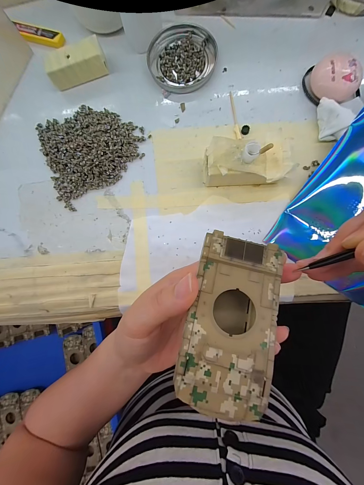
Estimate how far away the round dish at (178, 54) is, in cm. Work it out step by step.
Edges: (146, 58), (217, 58)
Physical size ≈ 8.3 cm
Size in the image = 217 − 146 = 71 px
Focal length ≈ 210 px
Distance = focal length × physical size ÷ size in the image = 210 × 8.3 ÷ 71 = 24.5 cm
